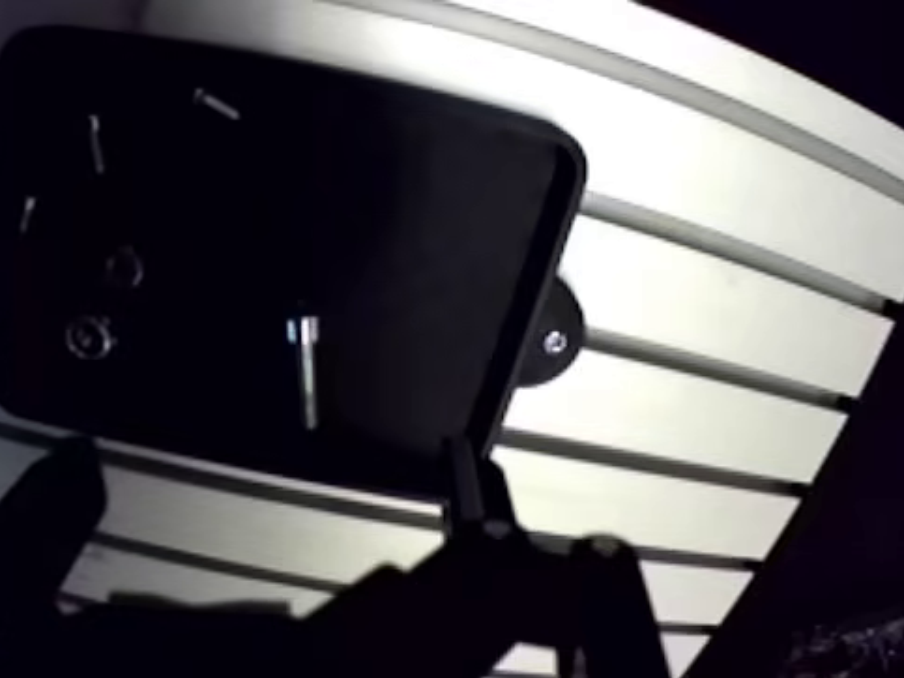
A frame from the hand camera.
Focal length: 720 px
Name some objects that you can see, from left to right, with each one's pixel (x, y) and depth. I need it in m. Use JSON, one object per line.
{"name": "silver metal bolt", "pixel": [87, 338], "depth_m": 0.251}
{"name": "small metal pin", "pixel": [302, 330], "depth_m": 0.247}

